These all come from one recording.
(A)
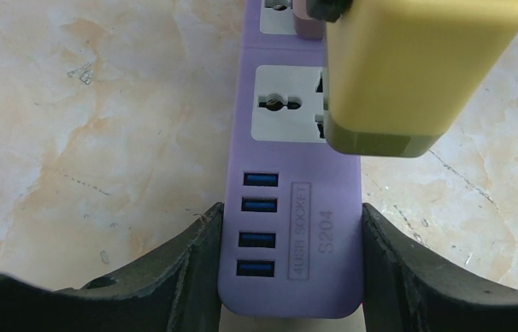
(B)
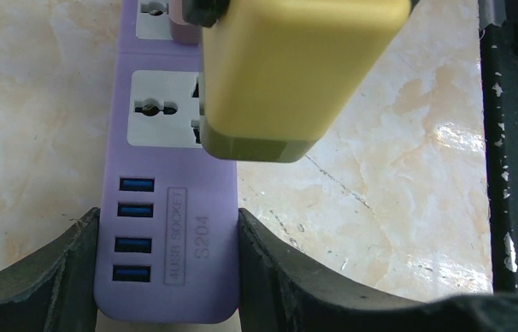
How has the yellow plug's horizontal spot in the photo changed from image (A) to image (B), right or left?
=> Left.
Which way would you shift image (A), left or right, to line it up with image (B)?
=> Left.
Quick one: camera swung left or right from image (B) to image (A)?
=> Left.
